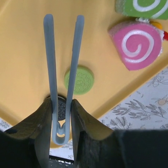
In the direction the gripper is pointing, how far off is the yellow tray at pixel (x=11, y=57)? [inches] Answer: 3.9 in
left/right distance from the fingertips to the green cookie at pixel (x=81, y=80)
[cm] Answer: right 3.0 cm
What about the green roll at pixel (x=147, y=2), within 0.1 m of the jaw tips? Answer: no
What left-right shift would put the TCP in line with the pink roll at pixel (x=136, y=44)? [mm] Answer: right 87 mm
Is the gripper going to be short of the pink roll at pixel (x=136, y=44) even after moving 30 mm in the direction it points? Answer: yes
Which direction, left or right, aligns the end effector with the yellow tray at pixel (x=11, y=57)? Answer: left
